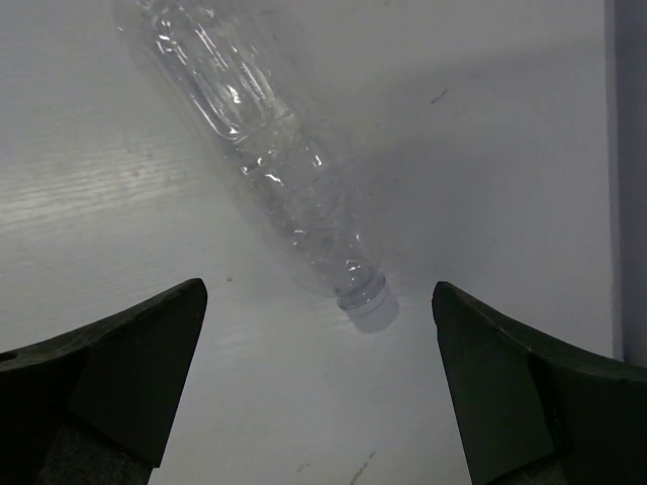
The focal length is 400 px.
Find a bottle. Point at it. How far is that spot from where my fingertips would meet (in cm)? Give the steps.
Where the fingertips would meet: at (316, 290), depth ≈ 14.9 cm
Bottle: at (203, 53), depth ≈ 21.1 cm
Ahead = object depth - fingertip depth = 21.1 - 14.9 = 6.2 cm
Right of the fingertips ≈ -6.3 cm
Down from the fingertips ≈ -11.9 cm
Total distance = √(ahead² + right² + down²) = √(6.2² + (-6.3)² + (-11.9)²) = 14.8 cm
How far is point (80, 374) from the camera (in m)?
0.078
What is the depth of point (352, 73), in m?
0.230
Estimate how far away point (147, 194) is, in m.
0.226
